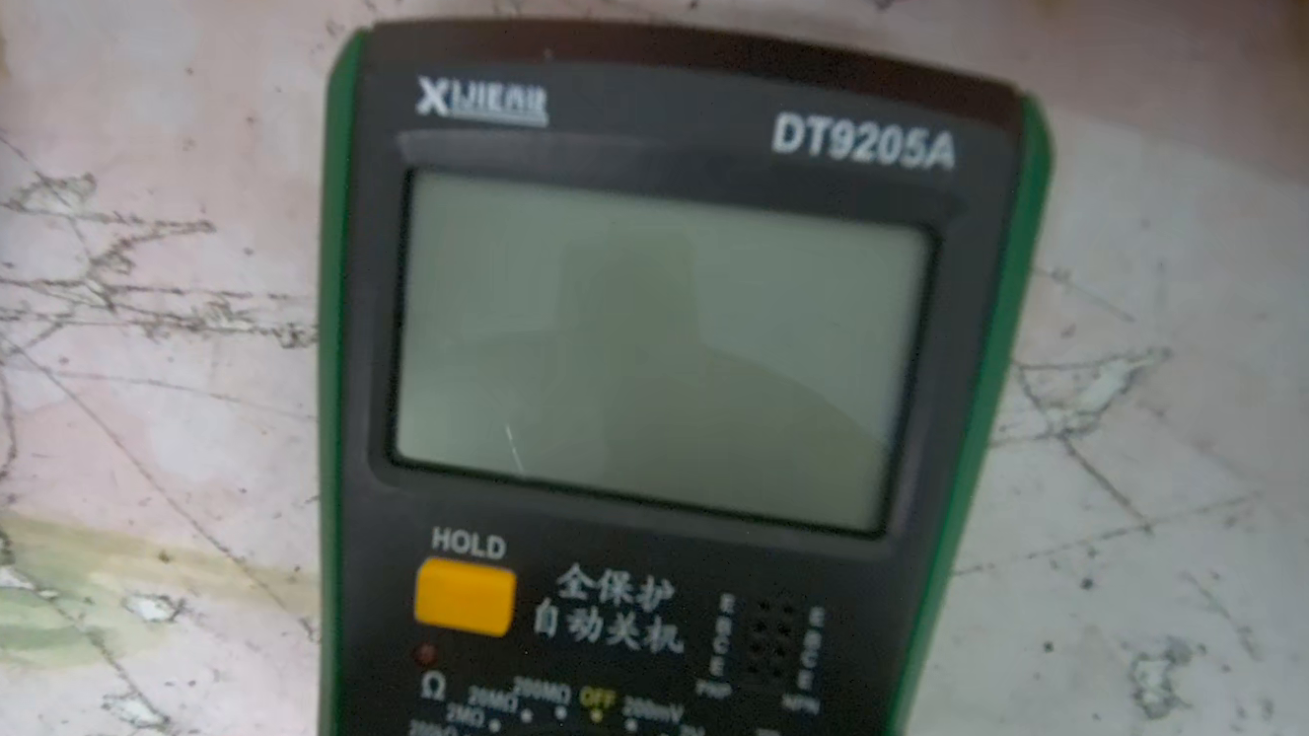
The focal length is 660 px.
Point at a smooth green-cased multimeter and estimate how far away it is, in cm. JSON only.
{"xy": [681, 248], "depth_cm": 7.8}
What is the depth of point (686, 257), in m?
0.08
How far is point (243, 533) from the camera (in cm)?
11.6
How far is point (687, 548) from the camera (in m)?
0.08
